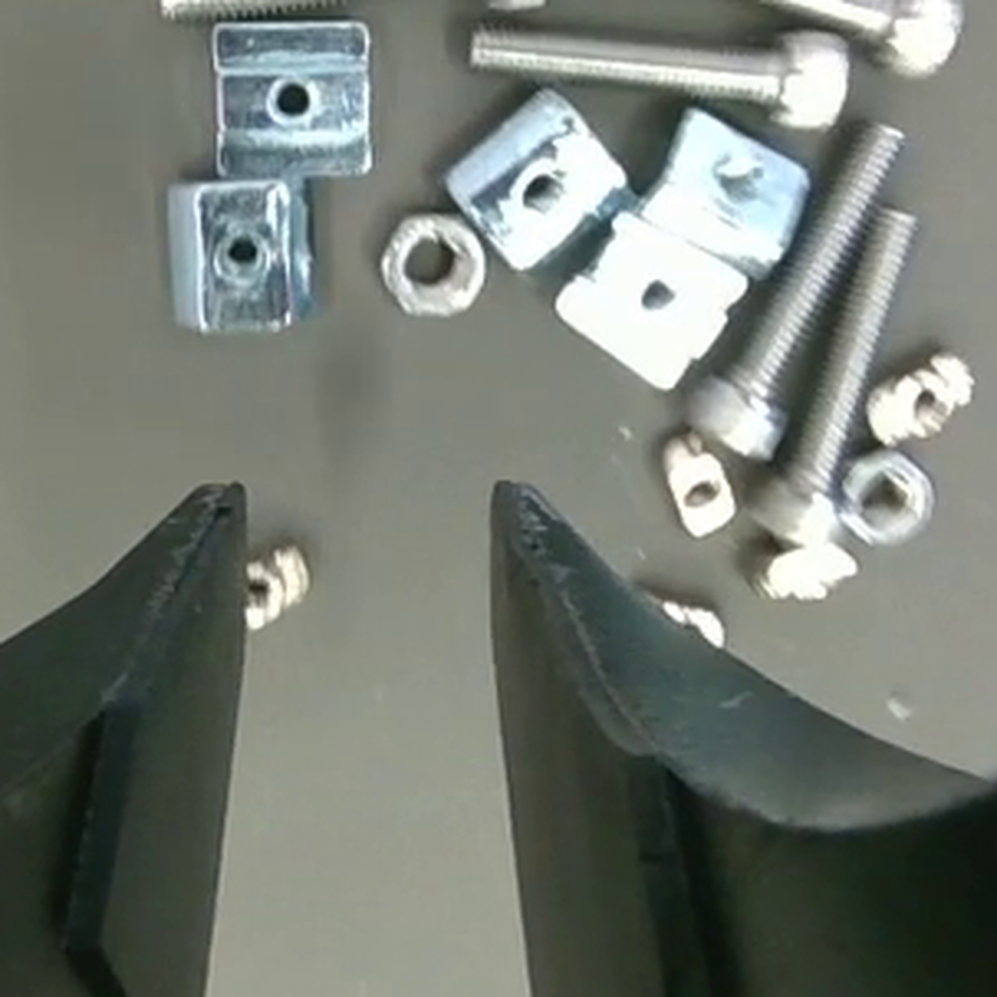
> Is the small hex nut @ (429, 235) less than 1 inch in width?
Yes.
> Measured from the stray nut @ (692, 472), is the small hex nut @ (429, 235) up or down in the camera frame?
Up.
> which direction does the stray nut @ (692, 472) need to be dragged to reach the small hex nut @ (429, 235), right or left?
Left.
